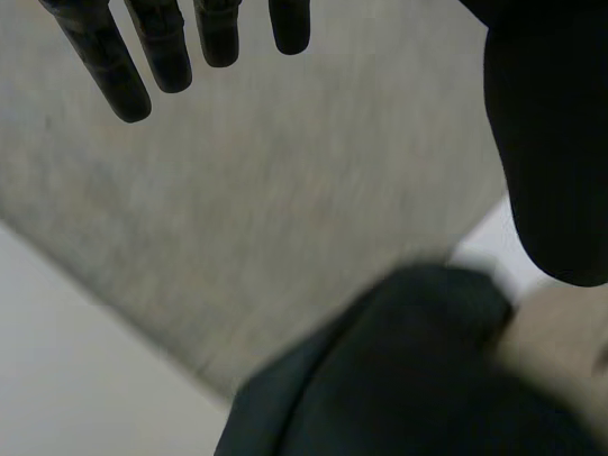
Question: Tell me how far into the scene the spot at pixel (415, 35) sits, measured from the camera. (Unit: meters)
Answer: That's 0.53 m.

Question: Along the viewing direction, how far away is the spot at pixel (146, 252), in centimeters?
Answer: Estimated at 54 cm.

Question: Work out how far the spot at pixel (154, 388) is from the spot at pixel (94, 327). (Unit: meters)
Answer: Roughly 0.10 m in a straight line.

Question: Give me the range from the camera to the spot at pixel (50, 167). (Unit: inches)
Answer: I'd say 20 in.

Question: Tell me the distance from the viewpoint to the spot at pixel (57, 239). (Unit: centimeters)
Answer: 52 cm.

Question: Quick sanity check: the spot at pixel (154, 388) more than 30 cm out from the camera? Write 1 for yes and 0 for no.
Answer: 1

